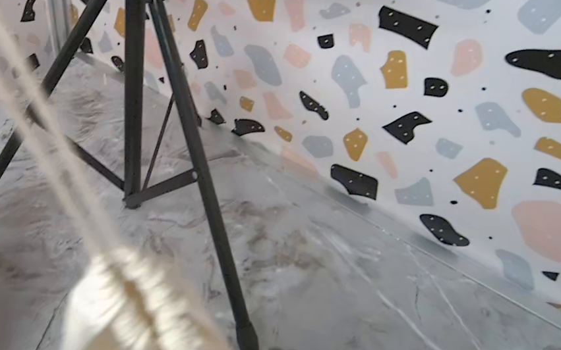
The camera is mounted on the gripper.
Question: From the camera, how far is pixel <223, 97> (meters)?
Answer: 0.647 meters.

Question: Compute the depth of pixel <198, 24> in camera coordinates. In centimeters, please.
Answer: 59.8 centimeters.

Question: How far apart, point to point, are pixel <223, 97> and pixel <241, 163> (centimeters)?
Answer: 10.7 centimeters.

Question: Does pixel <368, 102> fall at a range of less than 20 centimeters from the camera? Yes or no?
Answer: No.

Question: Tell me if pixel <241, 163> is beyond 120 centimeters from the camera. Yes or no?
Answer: No.

